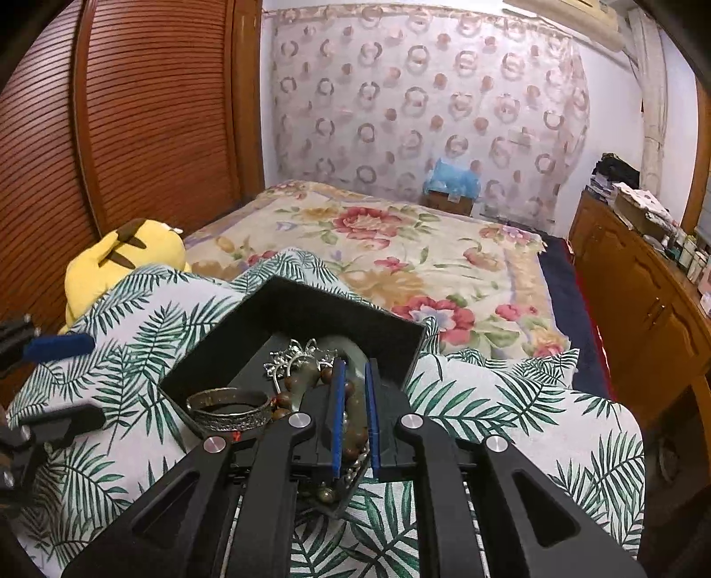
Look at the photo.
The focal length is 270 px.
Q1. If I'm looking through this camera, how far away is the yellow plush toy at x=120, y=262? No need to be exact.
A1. The yellow plush toy at x=120, y=262 sits about 48 cm away.

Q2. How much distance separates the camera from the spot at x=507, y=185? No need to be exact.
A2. Roughly 157 cm from the viewpoint.

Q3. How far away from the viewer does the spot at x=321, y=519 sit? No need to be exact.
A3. It's roughly 13 cm from the lens.

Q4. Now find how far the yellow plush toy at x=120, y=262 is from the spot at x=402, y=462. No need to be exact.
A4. Estimated: 72 cm.

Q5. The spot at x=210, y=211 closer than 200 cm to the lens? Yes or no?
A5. yes

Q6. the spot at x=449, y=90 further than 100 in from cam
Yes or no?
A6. no

